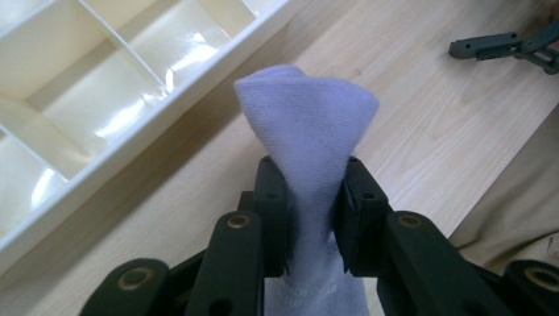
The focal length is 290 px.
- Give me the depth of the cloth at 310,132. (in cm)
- 8.3 centimetres
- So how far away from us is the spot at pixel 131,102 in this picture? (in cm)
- 16.9 centimetres
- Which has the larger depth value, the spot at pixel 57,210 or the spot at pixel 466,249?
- the spot at pixel 466,249
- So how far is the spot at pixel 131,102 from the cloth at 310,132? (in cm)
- 13.2 centimetres
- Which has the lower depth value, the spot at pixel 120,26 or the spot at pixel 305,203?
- the spot at pixel 305,203
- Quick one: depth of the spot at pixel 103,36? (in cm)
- 16.0 centimetres
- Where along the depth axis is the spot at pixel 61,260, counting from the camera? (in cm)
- 16.2 centimetres
